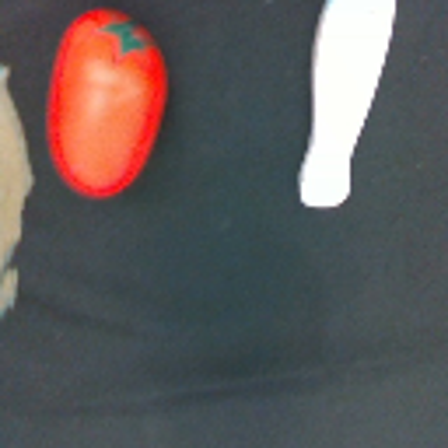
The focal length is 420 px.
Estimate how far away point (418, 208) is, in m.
0.264
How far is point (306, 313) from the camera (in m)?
0.290
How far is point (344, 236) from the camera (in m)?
0.270
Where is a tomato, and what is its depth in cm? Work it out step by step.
Position in the image: (106, 96)
Endpoints: (51, 94), (158, 115)
Apparent size = sqrt((158 - 51)**2 + (115 - 94)**2) = 109 px
Physical size ~ 5.2 cm
Depth = focal length * physical size / apparent size = 420 * 5.2 / 109 = 20.0 cm
